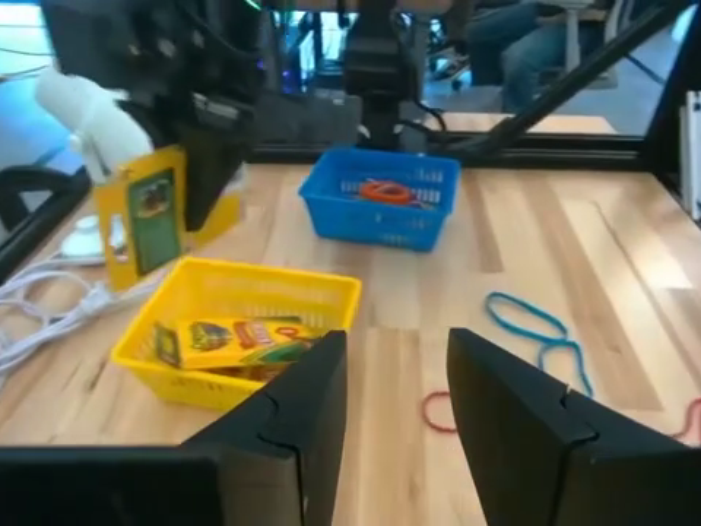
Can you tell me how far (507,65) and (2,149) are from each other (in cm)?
268.1

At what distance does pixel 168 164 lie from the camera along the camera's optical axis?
26.9 cm

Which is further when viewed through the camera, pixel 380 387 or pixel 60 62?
pixel 380 387

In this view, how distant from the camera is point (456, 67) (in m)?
3.079

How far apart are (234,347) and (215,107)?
152 millimetres

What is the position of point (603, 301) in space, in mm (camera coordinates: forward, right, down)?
(428, 233, 36)

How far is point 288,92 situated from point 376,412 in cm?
22.9

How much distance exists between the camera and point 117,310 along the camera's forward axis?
43.0 cm

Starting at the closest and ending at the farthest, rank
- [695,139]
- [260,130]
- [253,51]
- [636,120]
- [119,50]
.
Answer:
[119,50], [260,130], [253,51], [695,139], [636,120]

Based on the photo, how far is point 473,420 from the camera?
0.087 m

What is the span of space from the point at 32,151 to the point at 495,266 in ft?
9.566

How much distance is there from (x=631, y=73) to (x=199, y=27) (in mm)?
3698

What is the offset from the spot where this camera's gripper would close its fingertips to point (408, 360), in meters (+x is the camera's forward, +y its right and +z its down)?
(0.272, 0.035, 0.058)

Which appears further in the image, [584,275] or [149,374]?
[584,275]

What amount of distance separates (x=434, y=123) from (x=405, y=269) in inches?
13.63

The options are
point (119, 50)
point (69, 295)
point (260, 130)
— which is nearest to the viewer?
point (119, 50)

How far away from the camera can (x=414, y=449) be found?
12.64 inches

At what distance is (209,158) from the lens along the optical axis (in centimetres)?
27.0

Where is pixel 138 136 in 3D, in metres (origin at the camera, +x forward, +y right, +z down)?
(0.457, -0.204, -0.121)

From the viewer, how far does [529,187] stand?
589 mm

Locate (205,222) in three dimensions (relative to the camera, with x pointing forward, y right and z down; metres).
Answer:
(0.309, -0.094, -0.026)

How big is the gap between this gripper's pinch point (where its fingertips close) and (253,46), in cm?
20.8

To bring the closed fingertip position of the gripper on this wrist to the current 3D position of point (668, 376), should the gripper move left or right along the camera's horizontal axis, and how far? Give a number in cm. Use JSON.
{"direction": "right", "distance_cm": 23.8}

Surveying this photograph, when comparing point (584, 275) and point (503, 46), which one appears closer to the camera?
point (584, 275)

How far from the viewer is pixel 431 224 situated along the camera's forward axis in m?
0.460

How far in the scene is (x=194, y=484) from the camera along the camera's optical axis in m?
0.035

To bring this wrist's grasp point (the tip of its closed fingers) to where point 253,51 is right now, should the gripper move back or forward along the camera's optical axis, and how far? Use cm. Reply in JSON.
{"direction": "forward", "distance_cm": 14.5}
